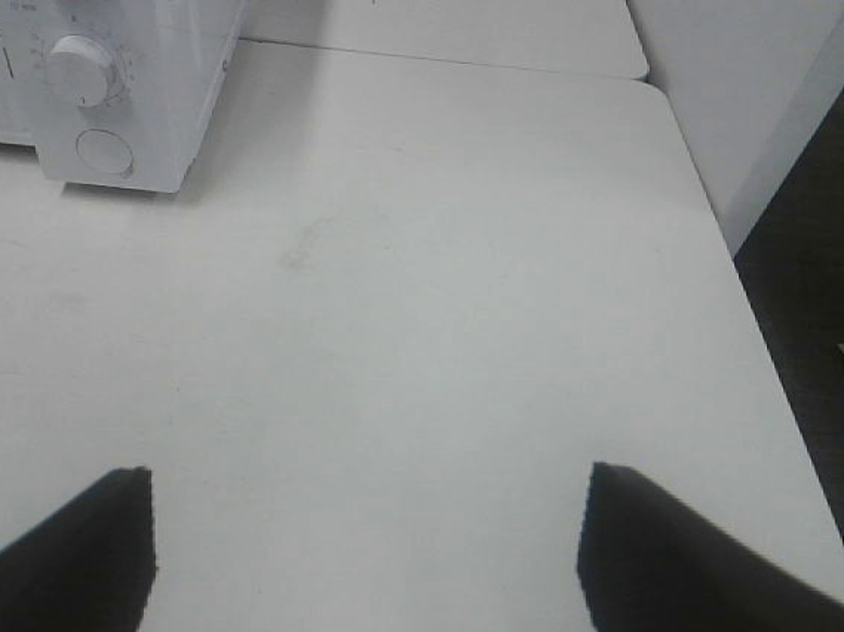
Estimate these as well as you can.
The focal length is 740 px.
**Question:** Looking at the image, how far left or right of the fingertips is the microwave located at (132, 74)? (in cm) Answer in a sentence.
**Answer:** Measured sideways from the fingers, the position of the microwave located at (132, 74) is 13.0 centimetres left.

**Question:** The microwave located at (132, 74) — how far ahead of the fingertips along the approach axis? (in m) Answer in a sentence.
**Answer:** The gripper's remaining advance to be level with the microwave located at (132, 74) is 0.359 metres.

